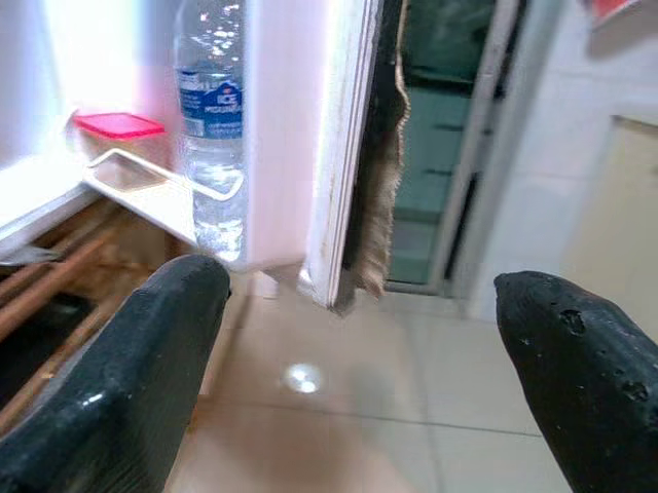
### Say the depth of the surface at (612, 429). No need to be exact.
~6 cm

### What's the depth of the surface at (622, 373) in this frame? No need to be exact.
~6 cm

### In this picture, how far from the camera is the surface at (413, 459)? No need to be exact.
~91 cm

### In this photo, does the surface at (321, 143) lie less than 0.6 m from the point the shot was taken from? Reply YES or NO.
YES

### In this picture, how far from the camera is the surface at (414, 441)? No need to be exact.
~95 cm

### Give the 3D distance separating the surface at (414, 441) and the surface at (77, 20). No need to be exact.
~98 cm

